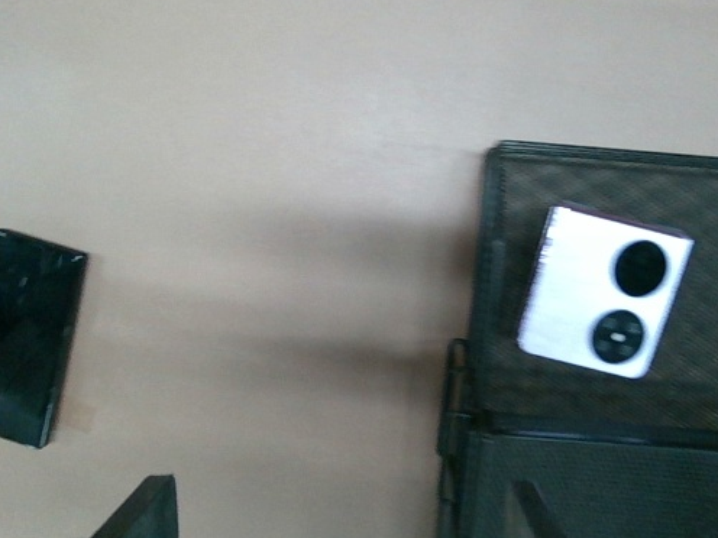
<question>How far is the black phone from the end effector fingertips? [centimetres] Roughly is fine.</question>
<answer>36 centimeters</answer>
